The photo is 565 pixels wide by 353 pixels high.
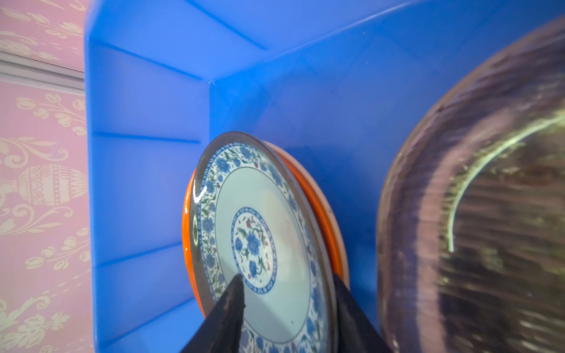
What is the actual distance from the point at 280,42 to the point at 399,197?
0.377 ft

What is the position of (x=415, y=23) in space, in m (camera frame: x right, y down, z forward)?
(0.062, -0.065, 0.092)

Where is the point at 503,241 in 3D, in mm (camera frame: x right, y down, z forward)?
(77, 22, 69)

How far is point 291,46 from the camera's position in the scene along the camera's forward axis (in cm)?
13.4

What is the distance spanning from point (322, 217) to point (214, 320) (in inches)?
2.37

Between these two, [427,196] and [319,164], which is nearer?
[427,196]

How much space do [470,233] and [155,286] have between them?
23.2 centimetres

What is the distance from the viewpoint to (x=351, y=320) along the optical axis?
0.226 ft

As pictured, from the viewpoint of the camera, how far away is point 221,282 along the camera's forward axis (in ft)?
0.548

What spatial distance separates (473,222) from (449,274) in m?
0.021

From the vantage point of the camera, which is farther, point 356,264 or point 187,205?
point 187,205

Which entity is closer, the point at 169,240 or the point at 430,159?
the point at 430,159

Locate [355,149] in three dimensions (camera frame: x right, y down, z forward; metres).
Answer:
(0.042, -0.013, 0.113)

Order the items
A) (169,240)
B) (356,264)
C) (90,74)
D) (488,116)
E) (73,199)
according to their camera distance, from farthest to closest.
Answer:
(73,199)
(169,240)
(90,74)
(356,264)
(488,116)

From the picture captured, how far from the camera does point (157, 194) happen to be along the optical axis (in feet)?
0.602

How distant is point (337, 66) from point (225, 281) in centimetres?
17.0

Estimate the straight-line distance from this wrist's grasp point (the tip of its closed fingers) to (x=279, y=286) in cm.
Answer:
3.0

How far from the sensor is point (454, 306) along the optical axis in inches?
2.98

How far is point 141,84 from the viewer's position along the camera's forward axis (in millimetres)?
168

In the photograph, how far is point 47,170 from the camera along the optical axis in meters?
0.411

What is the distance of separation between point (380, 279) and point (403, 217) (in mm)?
27

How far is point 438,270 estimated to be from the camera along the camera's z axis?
0.253ft

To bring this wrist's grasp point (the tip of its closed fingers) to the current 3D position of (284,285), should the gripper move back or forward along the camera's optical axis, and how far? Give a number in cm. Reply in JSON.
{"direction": "forward", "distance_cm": 2.4}

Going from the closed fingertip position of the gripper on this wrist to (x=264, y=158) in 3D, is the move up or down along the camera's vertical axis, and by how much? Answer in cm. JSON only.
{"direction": "up", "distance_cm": 5.8}

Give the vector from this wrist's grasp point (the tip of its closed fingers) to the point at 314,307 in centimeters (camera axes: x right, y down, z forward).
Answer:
(1.6, 1.3, 0.5)

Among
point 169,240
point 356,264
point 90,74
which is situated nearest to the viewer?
point 356,264

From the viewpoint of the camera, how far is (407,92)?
0.314ft
